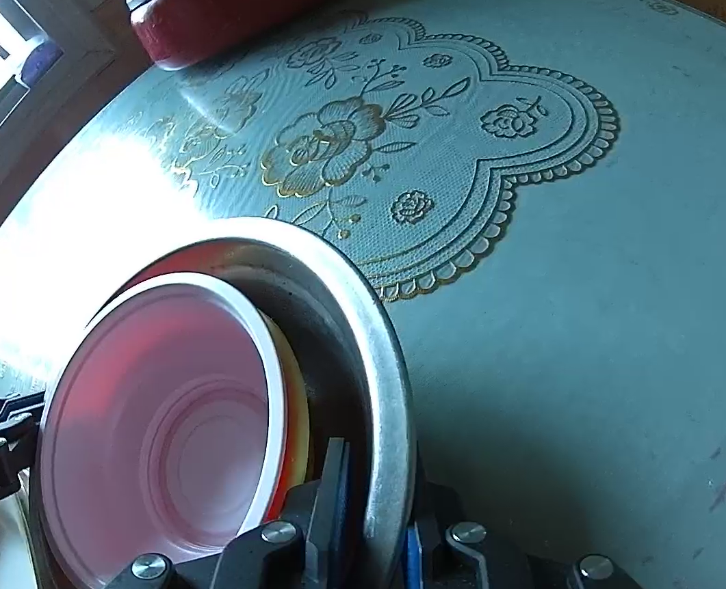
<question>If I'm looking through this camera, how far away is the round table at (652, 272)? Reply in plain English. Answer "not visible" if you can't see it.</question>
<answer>Somewhere near 5.4 in.</answer>
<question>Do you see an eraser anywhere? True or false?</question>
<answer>False</answer>
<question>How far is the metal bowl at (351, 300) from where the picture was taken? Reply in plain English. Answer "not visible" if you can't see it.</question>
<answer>Close to 4.3 in.</answer>
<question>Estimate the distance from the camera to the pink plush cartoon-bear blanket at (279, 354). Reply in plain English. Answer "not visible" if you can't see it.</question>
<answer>not visible</answer>
